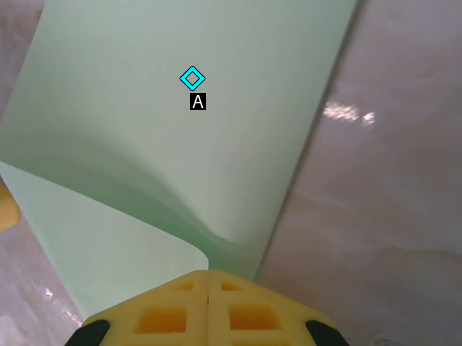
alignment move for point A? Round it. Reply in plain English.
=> Depth aside, aligning with point A needs a move of 0 in to the left and 2 in up.
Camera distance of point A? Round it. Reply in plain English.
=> The distance between the lens and point A is 4 in.
